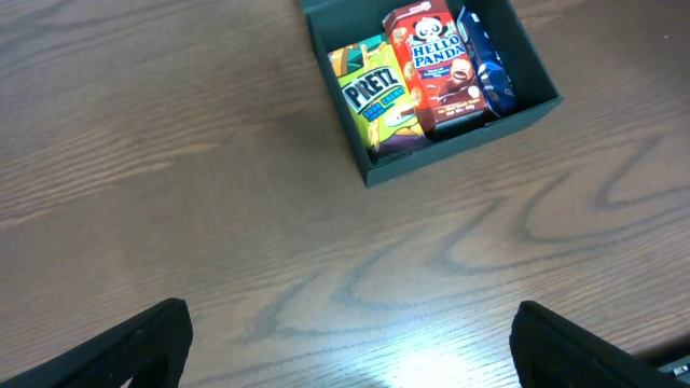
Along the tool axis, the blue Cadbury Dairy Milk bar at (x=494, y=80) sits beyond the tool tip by 12.8 inches.
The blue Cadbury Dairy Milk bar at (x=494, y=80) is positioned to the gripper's right.
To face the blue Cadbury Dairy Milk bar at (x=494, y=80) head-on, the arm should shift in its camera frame up.
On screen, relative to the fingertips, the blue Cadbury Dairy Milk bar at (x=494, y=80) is higher.
